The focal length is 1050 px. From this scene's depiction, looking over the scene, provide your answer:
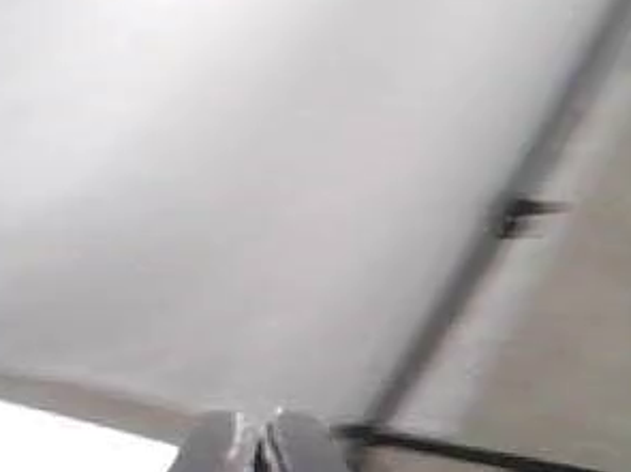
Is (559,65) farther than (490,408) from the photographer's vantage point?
No

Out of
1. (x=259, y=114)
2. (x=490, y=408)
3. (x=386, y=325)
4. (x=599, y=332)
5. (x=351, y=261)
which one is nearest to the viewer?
(x=259, y=114)

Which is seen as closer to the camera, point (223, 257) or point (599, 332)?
point (223, 257)

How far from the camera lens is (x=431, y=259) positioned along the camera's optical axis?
1.00 meters

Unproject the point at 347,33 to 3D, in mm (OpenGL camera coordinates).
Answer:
(24, 154, -805)

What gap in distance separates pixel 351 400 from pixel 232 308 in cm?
21.5

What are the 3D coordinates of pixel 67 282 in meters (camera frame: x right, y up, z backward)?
(-0.233, -0.044, -0.976)

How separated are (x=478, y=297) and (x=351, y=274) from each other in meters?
0.13

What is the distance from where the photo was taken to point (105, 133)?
2.793 ft

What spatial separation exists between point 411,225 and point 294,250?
4.31 inches

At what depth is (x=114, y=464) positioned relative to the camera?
0.64 meters

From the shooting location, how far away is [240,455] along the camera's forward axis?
102 millimetres

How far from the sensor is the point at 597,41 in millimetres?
857

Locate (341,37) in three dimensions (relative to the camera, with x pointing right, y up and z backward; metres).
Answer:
(0.019, 0.151, -0.807)

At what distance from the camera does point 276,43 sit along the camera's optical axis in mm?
803

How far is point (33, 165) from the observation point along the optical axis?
2.861 ft

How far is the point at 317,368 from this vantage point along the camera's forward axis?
1.11 m

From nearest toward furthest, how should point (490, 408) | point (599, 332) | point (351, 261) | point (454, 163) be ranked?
point (454, 163) < point (351, 261) < point (490, 408) < point (599, 332)

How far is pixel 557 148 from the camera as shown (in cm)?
92.3

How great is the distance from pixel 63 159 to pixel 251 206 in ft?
0.55

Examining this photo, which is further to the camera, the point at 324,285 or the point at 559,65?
the point at 324,285

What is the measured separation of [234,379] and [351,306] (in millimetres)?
164

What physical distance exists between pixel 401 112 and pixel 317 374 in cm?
36.1
